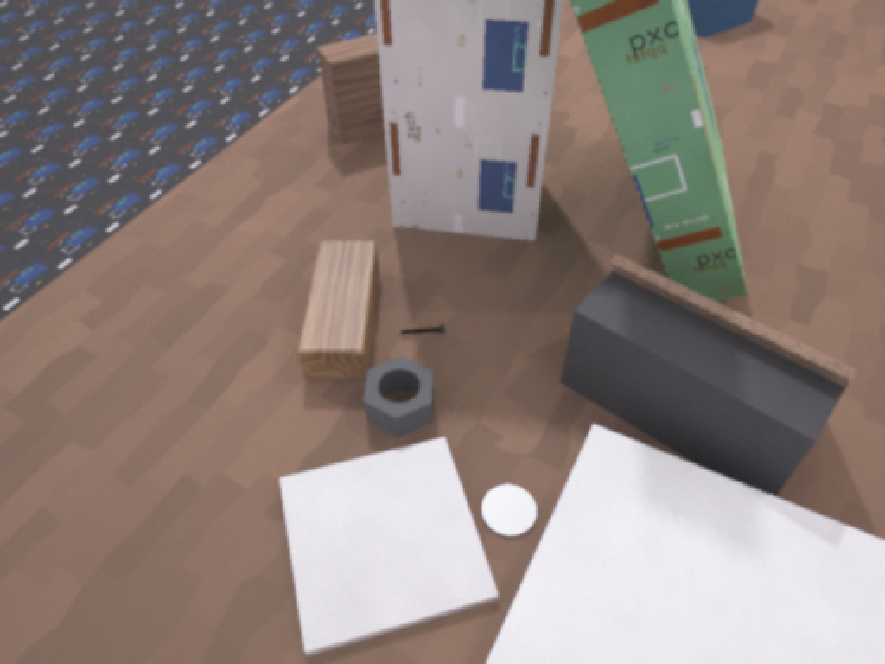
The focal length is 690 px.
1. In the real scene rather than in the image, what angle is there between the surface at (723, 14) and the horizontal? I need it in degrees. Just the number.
90
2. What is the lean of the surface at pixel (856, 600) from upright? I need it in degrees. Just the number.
90
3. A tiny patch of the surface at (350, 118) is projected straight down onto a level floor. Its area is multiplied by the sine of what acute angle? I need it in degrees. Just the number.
0
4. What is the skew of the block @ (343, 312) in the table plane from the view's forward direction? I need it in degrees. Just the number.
1
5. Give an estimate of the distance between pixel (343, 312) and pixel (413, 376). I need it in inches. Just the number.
2.0
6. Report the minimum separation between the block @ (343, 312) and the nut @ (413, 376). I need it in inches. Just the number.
0.3
